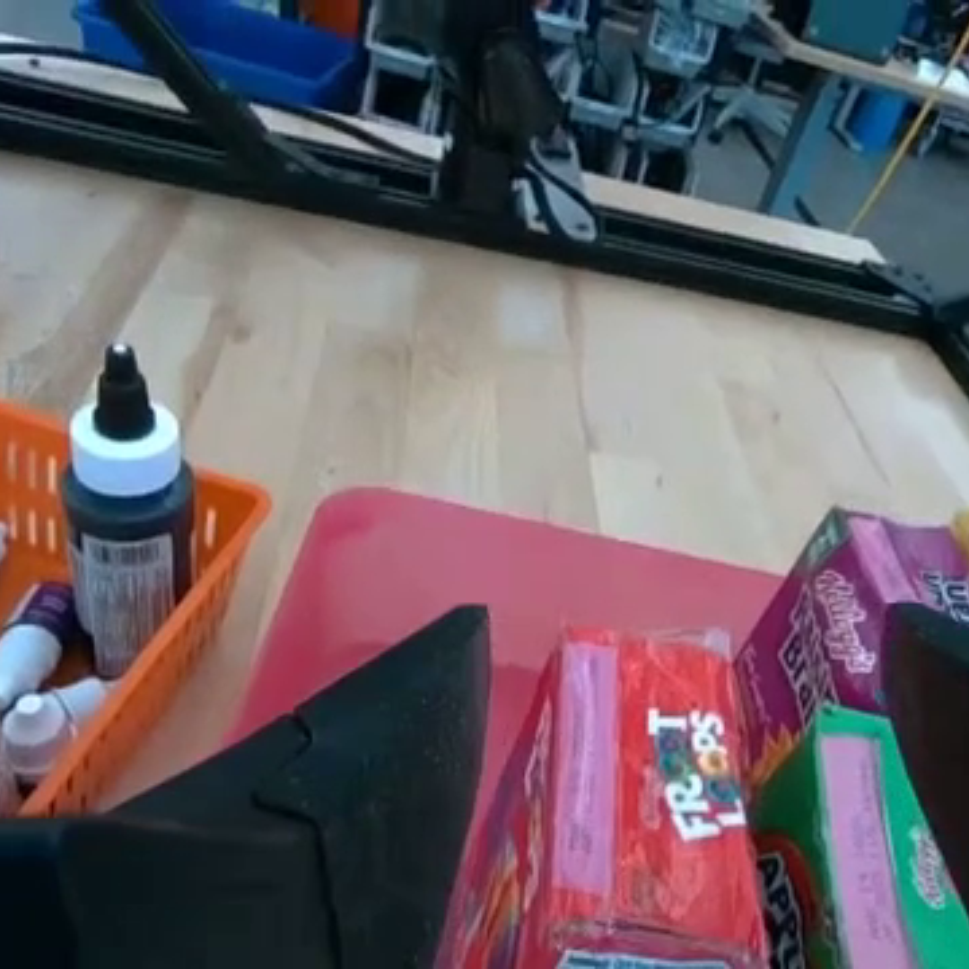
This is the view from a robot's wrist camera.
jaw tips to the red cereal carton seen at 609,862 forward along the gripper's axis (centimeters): 2.7
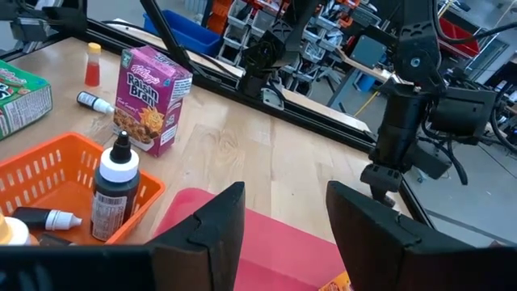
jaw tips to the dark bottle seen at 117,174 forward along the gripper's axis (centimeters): 8.3
